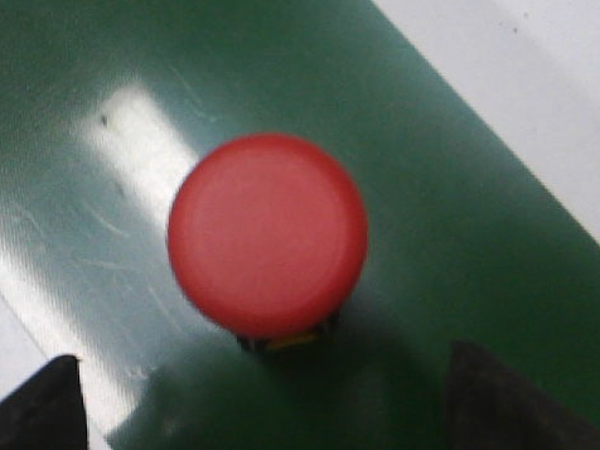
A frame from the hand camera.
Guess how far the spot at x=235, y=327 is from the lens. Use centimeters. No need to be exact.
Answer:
Approx. 10 centimeters.
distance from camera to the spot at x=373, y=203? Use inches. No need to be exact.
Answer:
Approx. 8 inches.
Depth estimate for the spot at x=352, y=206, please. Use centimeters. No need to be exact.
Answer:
Approx. 10 centimeters.
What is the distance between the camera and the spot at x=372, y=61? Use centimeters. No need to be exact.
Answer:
Approx. 20 centimeters.
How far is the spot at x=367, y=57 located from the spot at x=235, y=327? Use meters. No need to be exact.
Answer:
Approx. 0.12 meters.
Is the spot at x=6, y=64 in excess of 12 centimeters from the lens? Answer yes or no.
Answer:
Yes.
